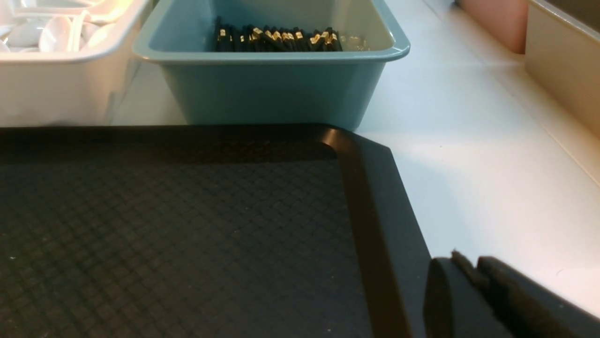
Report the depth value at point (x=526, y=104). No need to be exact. About 48 centimetres.
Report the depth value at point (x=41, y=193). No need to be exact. About 34 centimetres.
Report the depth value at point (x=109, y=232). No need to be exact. About 31 centimetres.
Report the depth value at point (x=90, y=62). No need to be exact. About 36 centimetres.
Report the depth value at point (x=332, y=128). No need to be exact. About 40 centimetres.
